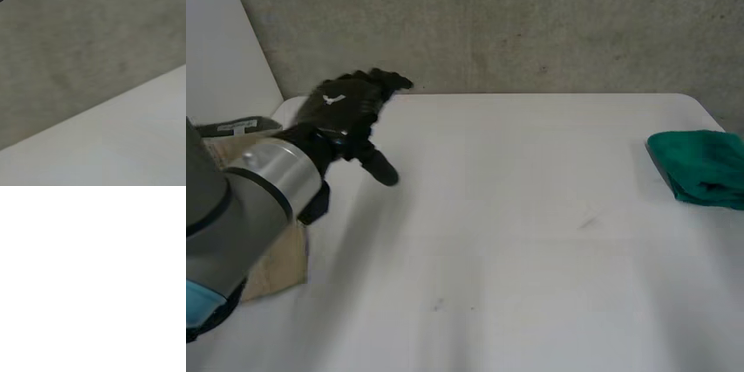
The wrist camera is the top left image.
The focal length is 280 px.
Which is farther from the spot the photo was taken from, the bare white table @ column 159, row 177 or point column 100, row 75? point column 100, row 75
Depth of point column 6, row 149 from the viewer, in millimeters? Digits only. 680
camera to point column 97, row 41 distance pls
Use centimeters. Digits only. 74.1
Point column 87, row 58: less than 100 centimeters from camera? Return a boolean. true
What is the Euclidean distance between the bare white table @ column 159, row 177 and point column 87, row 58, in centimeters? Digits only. 40.8
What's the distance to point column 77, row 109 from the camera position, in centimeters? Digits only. 75.0
